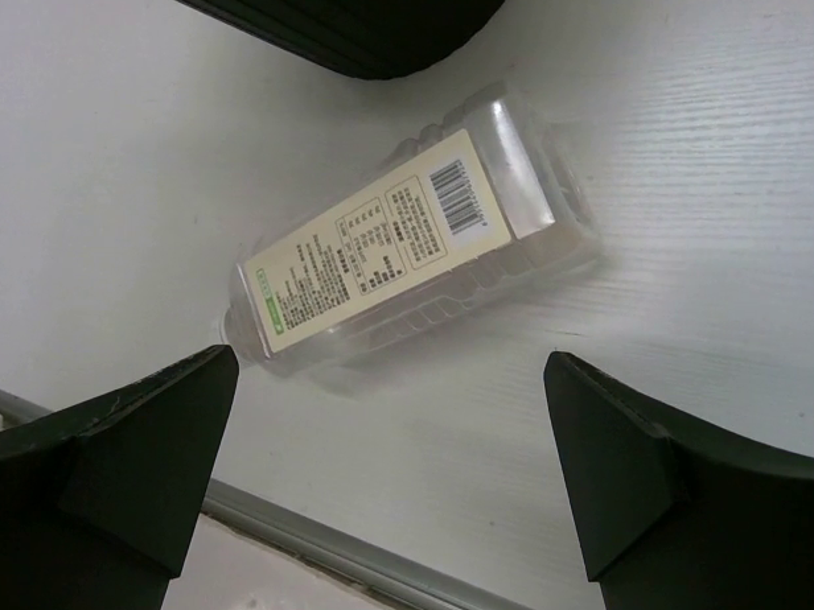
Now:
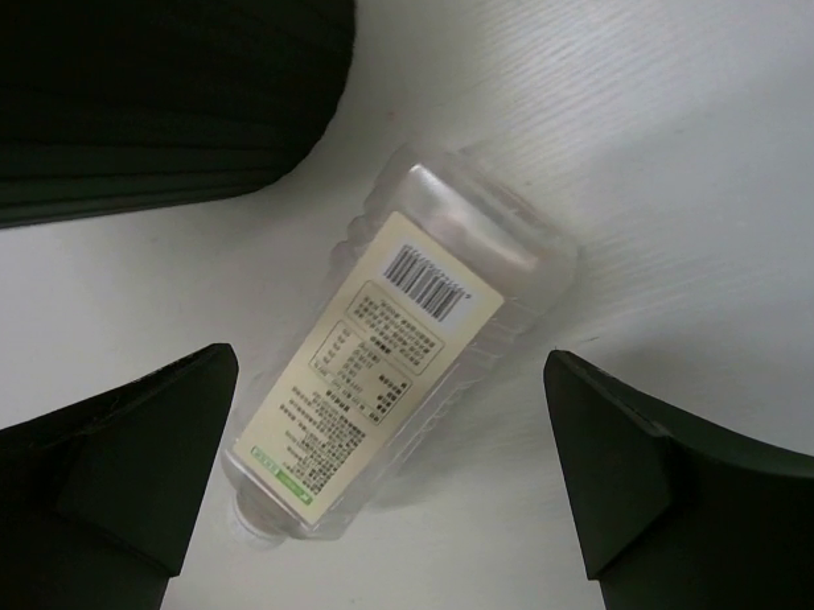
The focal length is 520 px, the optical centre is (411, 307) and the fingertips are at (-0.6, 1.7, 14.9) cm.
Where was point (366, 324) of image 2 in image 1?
[396, 209]
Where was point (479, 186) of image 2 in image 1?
[543, 151]
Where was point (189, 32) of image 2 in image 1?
out of view
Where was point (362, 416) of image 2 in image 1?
[355, 282]
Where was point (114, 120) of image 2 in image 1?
out of view
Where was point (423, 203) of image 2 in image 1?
[488, 133]
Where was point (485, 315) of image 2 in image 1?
[489, 245]
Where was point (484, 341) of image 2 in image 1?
[479, 267]
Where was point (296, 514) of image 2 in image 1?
[265, 339]
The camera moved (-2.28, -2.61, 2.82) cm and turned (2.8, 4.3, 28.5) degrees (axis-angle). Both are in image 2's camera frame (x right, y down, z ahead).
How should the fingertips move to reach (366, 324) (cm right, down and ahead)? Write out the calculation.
Same point in image 1: (396, 209)
Lens distortion: small
Without the rotation = (396, 209) rotated by (-2.8, -4.3, -28.5) degrees = (320, 262)
Parallax in y = 262 - 324 = -62 px
Pixels from centre = 262 - 307 = -45 px
Depth = (focal length * move down - pixels from centre * move ahead) / parallax = (520 * (-2.61) - (-45) * 2.82) / (-62) = (-1357.2 - (-126.9)) / (-62) = -1230.3 / (-62) = 19.8 cm
Right of the camera = (x - centre x) * depth / focal length = (366 - 411) * 19.8 / 520 = -1.7 cm
Down from the camera = (y - centre y) * depth / focal length = (324 - 307) * 19.8 / 520 = 0.6 cm
From the fingertips = (right, down, depth) - fingertips = (-1.7, 0.6, 19.8) - (-0.6, 1.7, 14.9) = (-1.1, -1.1, 4.9) cm
Between the fingers? no
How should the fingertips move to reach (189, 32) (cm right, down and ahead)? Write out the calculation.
Same point in image 1: out of view, so can't triangulate
Depth ~ 16.1 cm
Right of the camera ~ -7.0 cm
Down from the camera ~ -8.7 cm
From the fingertips = (right, down, depth) - fingertips = (-7.0, -8.7, 16.1) - (-0.6, 1.7, 14.9) = (-6.4, -10.4, 1.2) cm
Between the fingers? no
